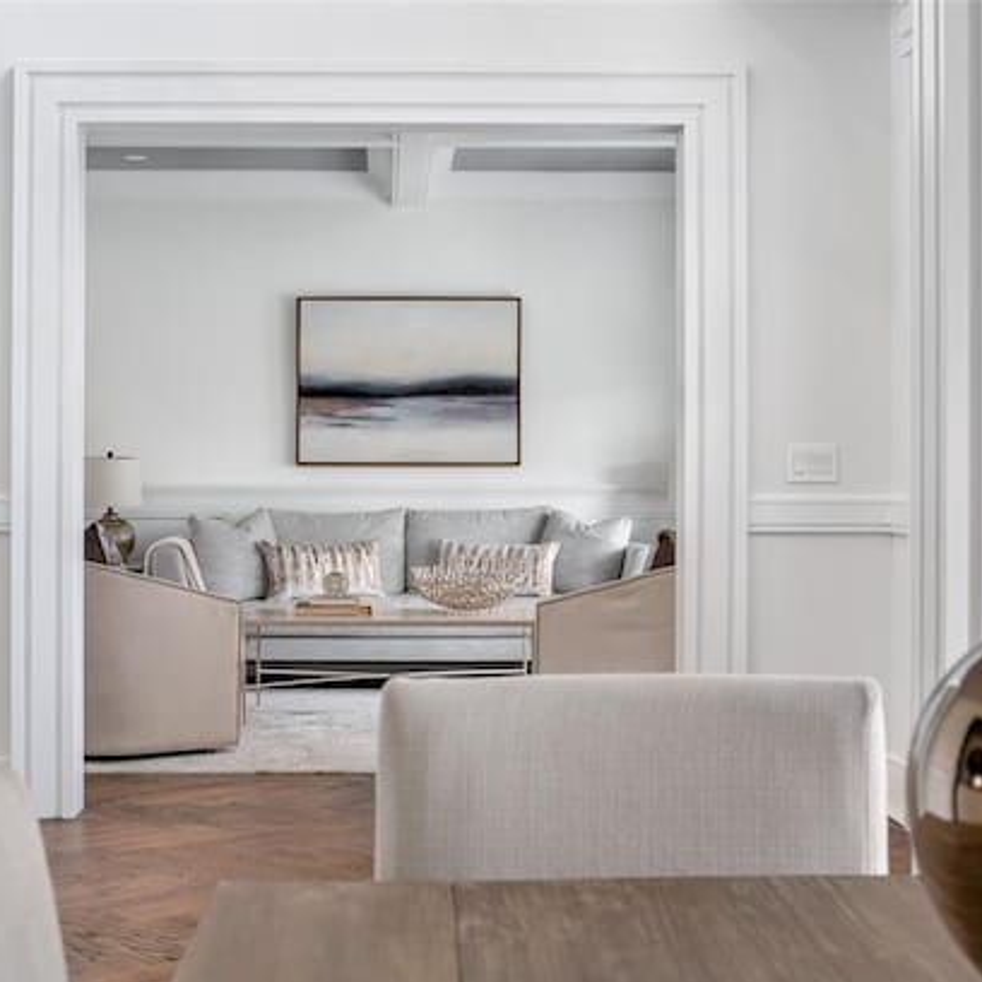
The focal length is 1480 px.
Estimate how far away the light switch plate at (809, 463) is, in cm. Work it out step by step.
Edges: (786, 463), (839, 463)
Actual size ≈ 15.2 cm
Size in pixels = 839 − 786 = 53 px
Distance = focal length × actual size ÷ size in pixels = 1480 × 15.2 ÷ 53 = 424.5 cm
